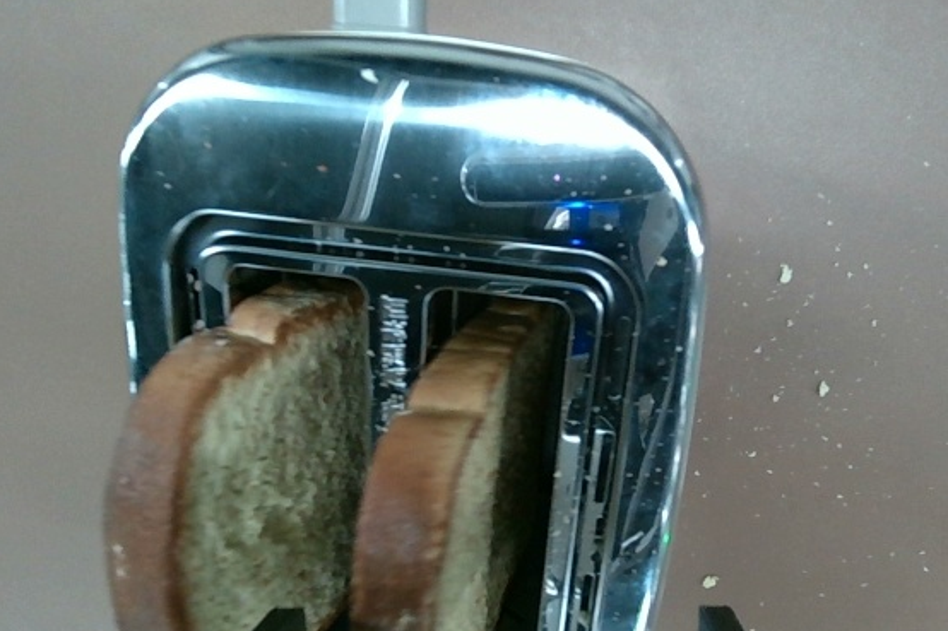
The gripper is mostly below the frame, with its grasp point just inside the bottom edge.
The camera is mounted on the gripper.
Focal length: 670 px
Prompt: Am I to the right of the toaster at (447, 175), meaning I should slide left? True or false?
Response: True

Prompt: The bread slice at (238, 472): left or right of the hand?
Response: Left

